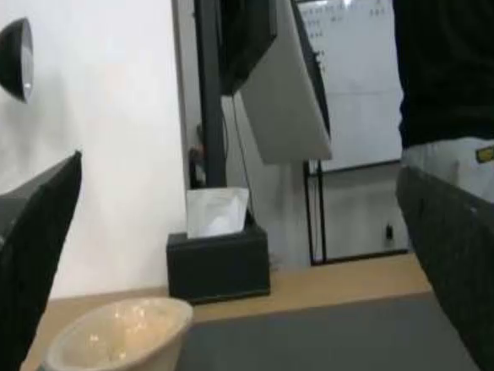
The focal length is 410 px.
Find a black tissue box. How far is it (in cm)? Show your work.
Location: (211, 270)
Edges: (168, 271), (268, 259)
Size in pixels = sqrt((268 - 168)**2 + (271 - 259)**2) = 101 px
True size ~ 19.4 cm
Distance = focal length * true size / size in pixels = 410 * 19.4 / 101 = 78.8 cm
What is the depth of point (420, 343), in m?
0.543
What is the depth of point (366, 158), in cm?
299.6
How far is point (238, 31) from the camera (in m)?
1.002
